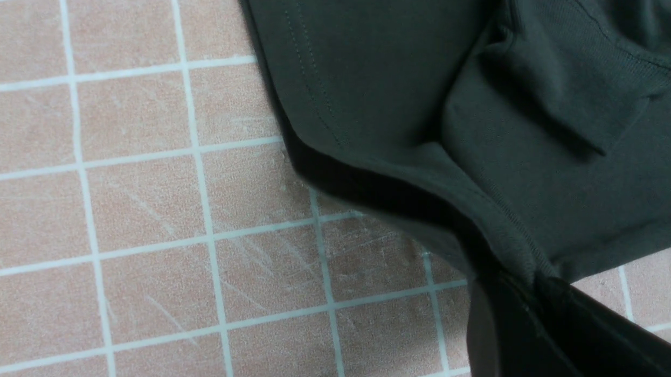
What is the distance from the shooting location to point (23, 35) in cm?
21.4

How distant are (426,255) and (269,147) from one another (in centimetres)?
8.9

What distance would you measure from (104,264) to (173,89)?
8.3 cm

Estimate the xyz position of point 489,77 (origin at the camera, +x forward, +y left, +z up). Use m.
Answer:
(0.228, -0.072, 0.052)

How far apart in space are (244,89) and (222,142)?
0.027m

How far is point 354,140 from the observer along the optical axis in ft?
0.733

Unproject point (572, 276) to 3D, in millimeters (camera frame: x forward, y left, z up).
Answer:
(228, -110, -41)

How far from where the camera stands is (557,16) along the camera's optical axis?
0.735 feet

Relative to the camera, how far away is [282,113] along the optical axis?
0.737 feet

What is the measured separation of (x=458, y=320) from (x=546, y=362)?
0.150m

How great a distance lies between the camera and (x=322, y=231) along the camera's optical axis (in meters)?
0.224

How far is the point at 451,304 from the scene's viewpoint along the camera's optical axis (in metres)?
0.229

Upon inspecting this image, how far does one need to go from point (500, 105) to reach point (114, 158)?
17.6 cm

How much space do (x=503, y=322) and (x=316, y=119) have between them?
147mm

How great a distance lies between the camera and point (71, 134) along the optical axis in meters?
0.213

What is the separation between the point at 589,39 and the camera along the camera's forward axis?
0.224 metres

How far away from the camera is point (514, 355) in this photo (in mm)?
86

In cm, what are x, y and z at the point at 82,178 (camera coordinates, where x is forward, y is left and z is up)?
(21.2, 11.0, 0.4)
